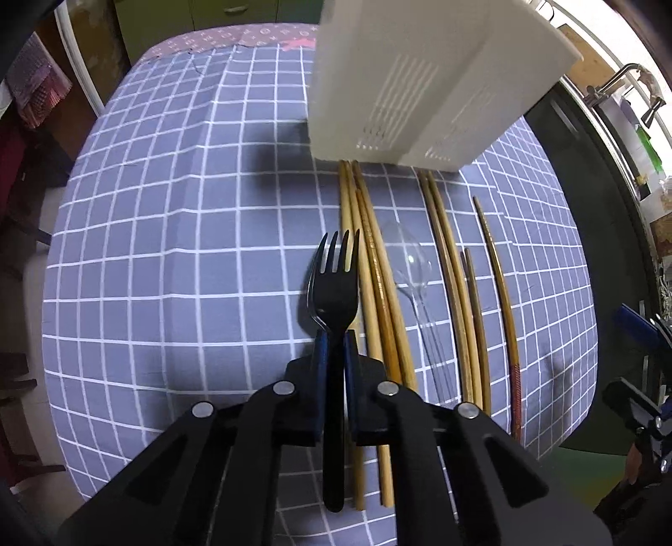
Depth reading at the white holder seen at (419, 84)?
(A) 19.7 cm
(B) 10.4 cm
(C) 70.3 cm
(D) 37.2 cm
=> B
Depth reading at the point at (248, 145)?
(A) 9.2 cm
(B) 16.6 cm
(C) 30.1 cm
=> B
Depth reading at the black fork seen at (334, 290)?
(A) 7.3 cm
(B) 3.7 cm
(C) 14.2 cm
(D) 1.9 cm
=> C
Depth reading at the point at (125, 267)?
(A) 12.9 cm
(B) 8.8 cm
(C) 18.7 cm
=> A
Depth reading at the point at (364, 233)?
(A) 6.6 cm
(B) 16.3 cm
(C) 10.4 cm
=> B
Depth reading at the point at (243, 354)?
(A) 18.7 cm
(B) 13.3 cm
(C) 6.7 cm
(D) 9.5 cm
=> B
